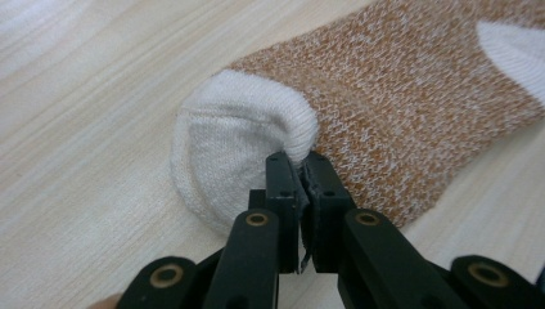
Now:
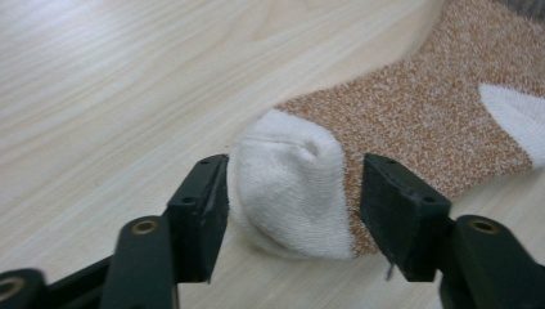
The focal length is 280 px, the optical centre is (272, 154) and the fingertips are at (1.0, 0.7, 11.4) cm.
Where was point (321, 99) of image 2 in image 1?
[288, 61]
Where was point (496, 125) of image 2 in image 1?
[499, 72]
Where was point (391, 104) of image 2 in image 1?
[373, 63]
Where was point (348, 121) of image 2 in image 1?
[324, 83]
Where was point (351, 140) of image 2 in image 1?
[330, 104]
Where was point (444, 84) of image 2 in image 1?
[441, 23]
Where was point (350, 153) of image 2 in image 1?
[326, 125]
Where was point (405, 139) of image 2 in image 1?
[393, 105]
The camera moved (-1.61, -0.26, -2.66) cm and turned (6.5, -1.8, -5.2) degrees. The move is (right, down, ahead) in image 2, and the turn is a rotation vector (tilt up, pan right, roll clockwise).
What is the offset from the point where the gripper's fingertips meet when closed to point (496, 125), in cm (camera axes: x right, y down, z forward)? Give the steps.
Match in image 1: (499, 72)
Lens distortion: small, but the point shifts too little to triangulate reliably
Estimated depth ~ 17.4 cm
Right of the camera ~ 14.1 cm
Down from the camera ~ -1.8 cm
Offset = (right, down, depth) - fingertips = (14.1, -1.8, 17.4) - (1.0, 0.7, 11.4) = (13.1, -2.5, 6.0) cm
If I closed now, would that point be between the fingertips? no
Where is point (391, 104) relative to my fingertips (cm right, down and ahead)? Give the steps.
Match in image 1: (373, 63)
Lens distortion: small
With the camera's turn undone = (373, 63) rotated by (-6.5, 1.8, 5.2) degrees = (386, 106)
Shift in x = 386 - 391 = -5 px, too small to triangulate
Estimated depth ~ 17.6 cm
Right of the camera = (x - centre x) * depth / focal length = (391 - 272) * 17.6 / 280 = 7.5 cm
Down from the camera = (y - centre y) * depth / focal length = (104 - 154) * 17.6 / 280 = -3.1 cm
Offset = (right, down, depth) - fingertips = (7.5, -3.1, 17.6) - (1.0, 0.7, 11.4) = (6.5, -3.8, 6.2) cm
If I closed now, would that point be between the fingertips? no
